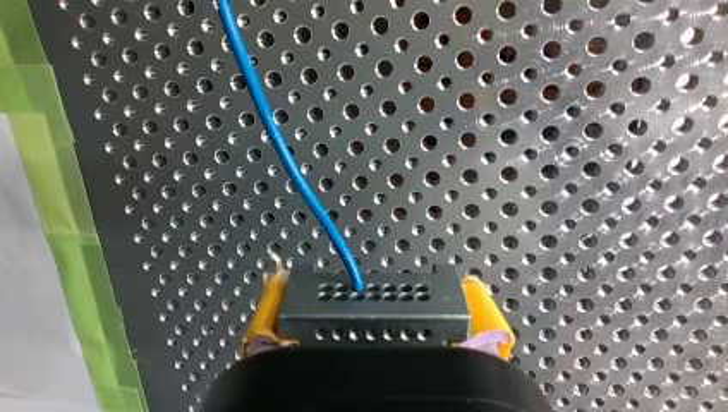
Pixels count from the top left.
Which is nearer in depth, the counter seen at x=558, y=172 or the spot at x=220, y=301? The counter seen at x=558, y=172
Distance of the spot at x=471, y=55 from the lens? 255 mm
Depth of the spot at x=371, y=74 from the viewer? 266 mm
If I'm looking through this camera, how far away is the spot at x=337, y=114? 278 mm
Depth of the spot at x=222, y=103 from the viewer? 288 mm
